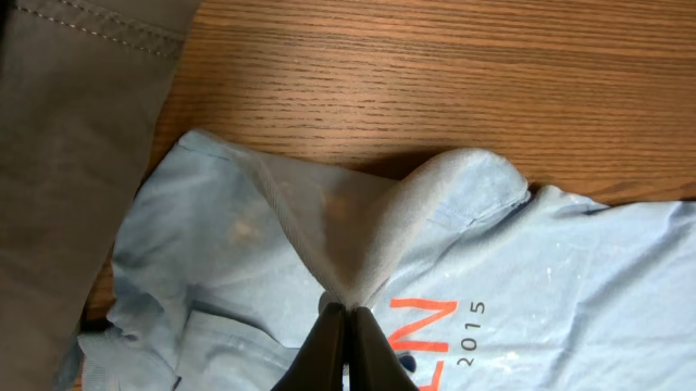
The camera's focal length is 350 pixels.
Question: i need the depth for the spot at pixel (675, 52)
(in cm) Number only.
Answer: 26.3

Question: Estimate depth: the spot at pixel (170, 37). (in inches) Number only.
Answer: 5.5

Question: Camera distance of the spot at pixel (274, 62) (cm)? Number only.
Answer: 20.2

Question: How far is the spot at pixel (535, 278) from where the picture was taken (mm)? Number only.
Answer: 279

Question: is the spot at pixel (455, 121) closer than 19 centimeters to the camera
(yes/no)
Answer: no

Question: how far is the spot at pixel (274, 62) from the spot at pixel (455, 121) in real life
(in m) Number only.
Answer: 0.121

